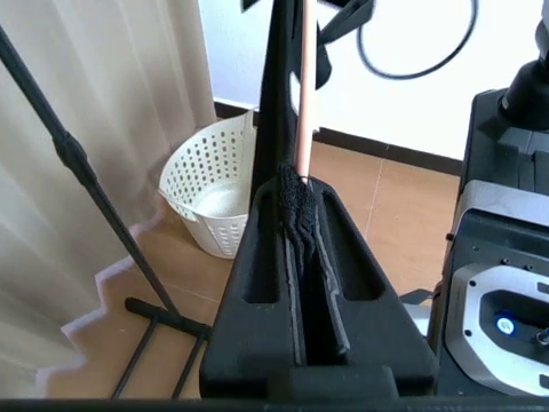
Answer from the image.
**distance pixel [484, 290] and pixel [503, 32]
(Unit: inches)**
39.8

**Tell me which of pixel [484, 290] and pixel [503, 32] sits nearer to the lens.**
pixel [484, 290]

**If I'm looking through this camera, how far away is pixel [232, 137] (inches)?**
52.8

